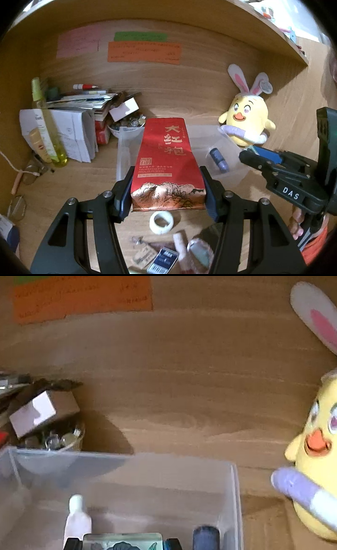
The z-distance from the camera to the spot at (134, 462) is 11.1 inches.
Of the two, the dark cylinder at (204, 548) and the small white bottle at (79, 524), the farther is the small white bottle.
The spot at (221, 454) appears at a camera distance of 15.7 inches.
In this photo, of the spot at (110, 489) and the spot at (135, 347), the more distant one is the spot at (135, 347).
